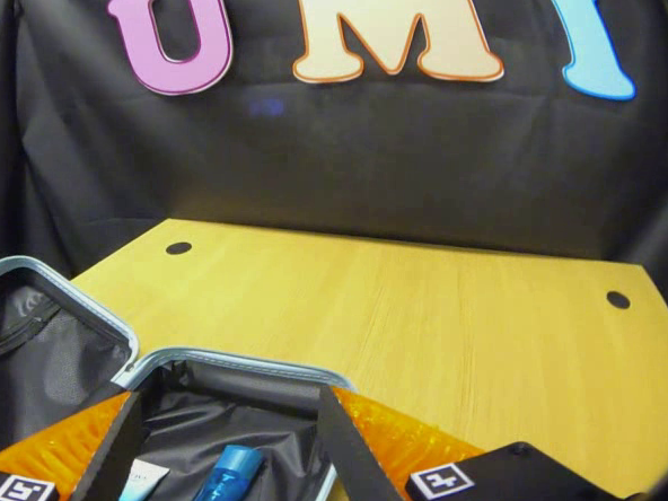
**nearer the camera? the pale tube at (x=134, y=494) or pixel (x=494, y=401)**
pale tube at (x=134, y=494)

